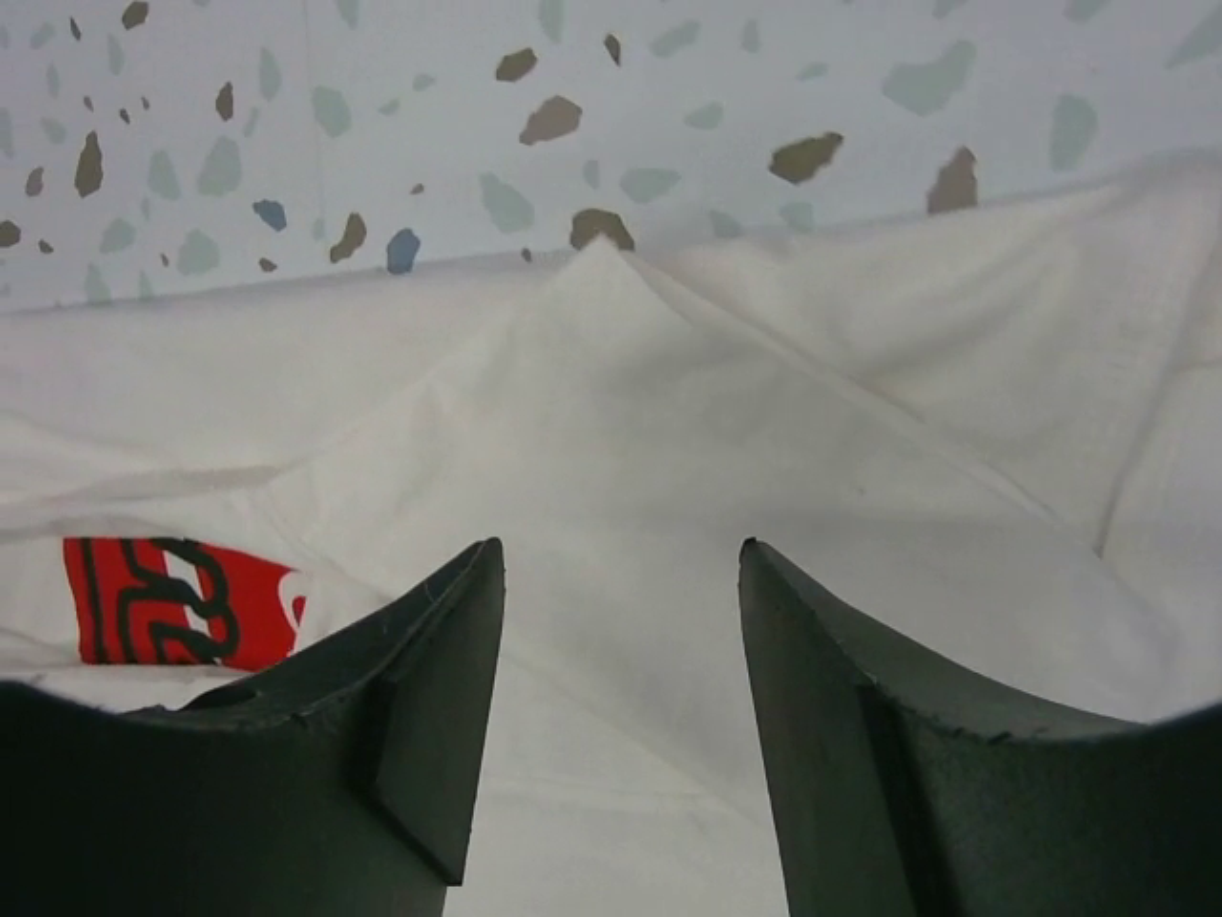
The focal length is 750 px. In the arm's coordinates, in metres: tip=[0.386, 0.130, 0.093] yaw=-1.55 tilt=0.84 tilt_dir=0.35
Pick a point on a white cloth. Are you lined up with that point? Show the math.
White cloth: at (961, 402)
Where the gripper would land, going straight down: (715, 506)
Gap right in the picture ~ 0.068 m
Gap up in the picture ~ 0.032 m
Picture right, in the arm's axes = (cos(yaw), sin(yaw)) = (cos(-1.55), sin(-1.55)) = (0.021, -1.000)
Picture up, in the arm's axes = (-sin(yaw), cos(yaw)) = (1.000, 0.021)
Move = gap right * picture right + gap up * picture up = 0.068 * (0.021, -1.000) + 0.032 * (1.000, 0.021) = (0.033, -0.067) m
Target = tip + move = (0.386, 0.130) + (0.033, -0.067) = (0.419, 0.063) m
Distance to move = sqrt(0.033**2 + (-0.067)**2) = 0.075 m
Lined up (within 0.02 m)? 0.075 >= 0.02, so no
